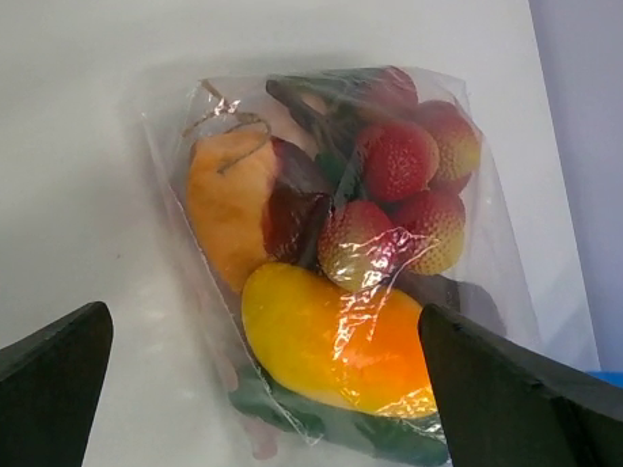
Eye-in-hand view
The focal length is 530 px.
Using depth, how far is the surface at (228, 49) from the surface at (614, 391), in cm?
Answer:
25.4 cm
The surface at (500, 211) is less than 30 cm from camera, true? Write 1 for yes and 0 for no.
Answer:
0
Where along the depth axis is the surface at (148, 35), counting from the camera, in cm?
Answer:
25.5 cm
